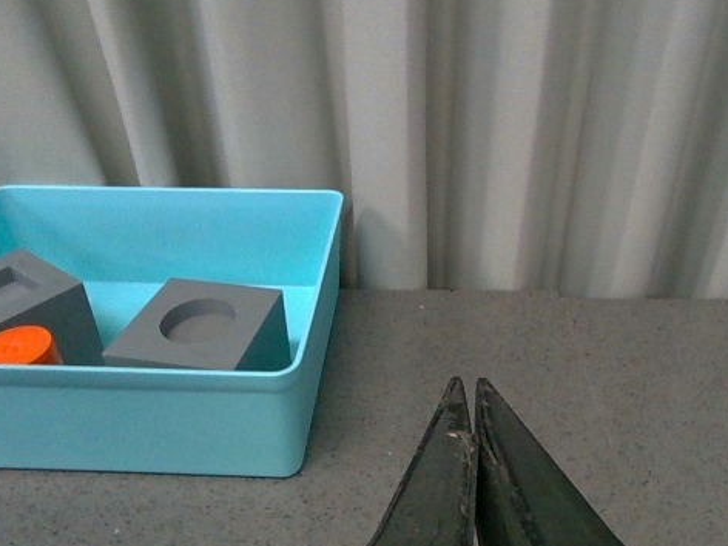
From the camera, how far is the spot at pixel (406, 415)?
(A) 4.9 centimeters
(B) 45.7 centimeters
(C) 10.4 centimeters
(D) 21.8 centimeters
(B) 45.7 centimeters
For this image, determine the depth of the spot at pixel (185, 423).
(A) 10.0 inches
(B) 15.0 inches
(B) 15.0 inches
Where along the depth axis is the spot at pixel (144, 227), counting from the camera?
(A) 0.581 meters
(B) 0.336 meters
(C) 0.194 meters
(A) 0.581 meters
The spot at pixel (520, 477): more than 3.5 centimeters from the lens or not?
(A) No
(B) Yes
(B) Yes
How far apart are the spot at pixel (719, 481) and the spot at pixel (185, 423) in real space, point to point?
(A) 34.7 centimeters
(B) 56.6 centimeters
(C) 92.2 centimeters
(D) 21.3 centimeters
(A) 34.7 centimeters
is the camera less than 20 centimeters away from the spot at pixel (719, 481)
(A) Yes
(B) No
(B) No
